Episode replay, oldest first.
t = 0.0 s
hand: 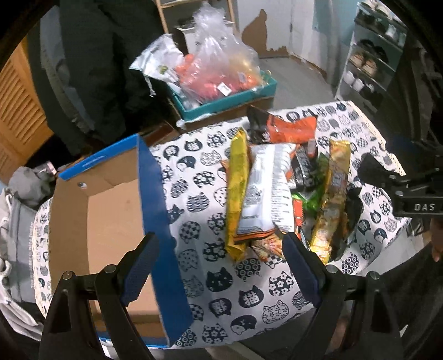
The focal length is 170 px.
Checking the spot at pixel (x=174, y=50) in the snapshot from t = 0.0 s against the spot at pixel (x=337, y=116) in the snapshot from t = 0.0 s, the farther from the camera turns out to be the spot at pixel (x=174, y=50) in the snapshot from t = 0.0 s.
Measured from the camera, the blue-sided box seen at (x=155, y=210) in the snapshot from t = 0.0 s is 23.5 centimeters away.
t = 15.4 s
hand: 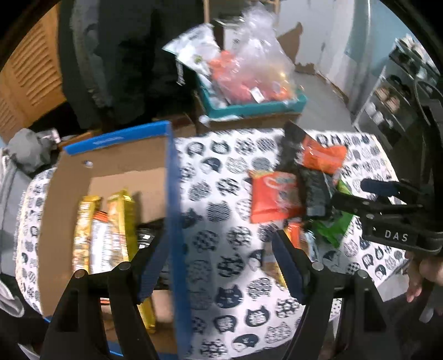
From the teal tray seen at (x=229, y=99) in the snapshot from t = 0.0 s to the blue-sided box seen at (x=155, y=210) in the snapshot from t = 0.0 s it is 40.0 centimeters.
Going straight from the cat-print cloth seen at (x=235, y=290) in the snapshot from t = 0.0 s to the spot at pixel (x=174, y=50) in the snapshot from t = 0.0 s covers 72.8 centimeters.
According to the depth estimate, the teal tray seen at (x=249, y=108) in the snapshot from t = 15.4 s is 44.8 centimeters from the camera.
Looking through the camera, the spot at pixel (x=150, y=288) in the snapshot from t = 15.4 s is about 7.1 centimeters away.
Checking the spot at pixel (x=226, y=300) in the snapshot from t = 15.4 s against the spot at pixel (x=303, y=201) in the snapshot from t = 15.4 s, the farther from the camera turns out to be the spot at pixel (x=303, y=201) in the snapshot from t = 15.4 s.
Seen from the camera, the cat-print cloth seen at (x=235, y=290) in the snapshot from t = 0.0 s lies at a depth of 22.1 centimeters.
